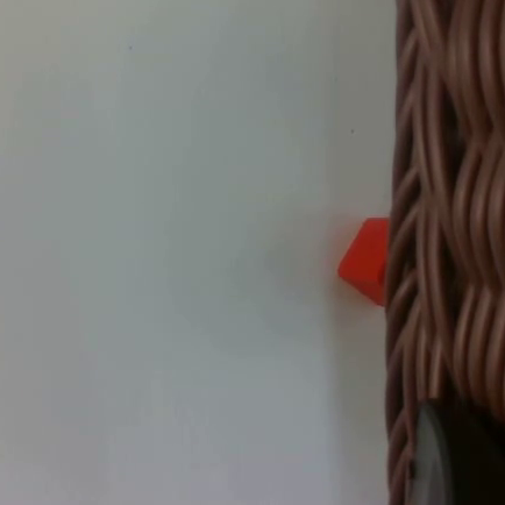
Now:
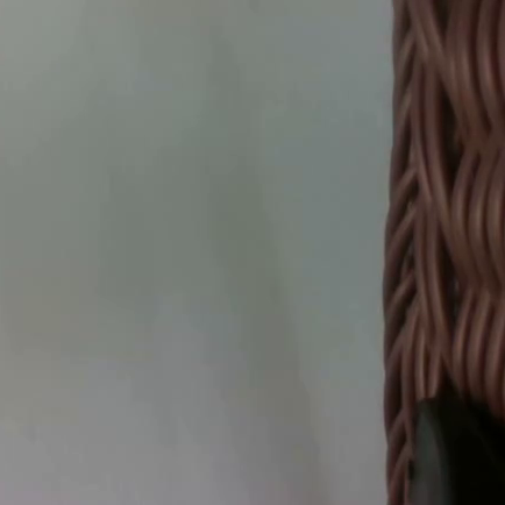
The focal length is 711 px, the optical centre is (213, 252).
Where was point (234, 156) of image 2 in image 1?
out of view
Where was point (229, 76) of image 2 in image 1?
out of view
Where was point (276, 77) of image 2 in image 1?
out of view
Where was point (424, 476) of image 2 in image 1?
on the gripper
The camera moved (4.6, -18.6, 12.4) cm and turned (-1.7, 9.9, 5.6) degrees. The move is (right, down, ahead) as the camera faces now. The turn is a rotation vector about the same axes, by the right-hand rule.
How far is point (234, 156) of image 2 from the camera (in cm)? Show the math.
In image 1: out of view, so can't triangulate
Depth by eye ≈ 23.0 cm
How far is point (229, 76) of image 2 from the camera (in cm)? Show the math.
In image 1: out of view, so can't triangulate
Depth by eye ≈ 22.9 cm
